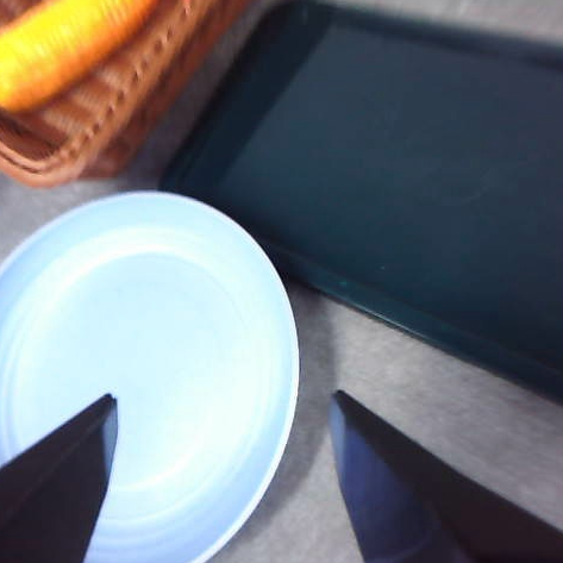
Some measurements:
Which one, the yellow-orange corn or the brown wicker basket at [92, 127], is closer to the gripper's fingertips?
The brown wicker basket
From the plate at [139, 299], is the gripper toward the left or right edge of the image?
Right
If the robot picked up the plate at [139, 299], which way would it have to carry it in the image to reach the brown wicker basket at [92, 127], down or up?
Up
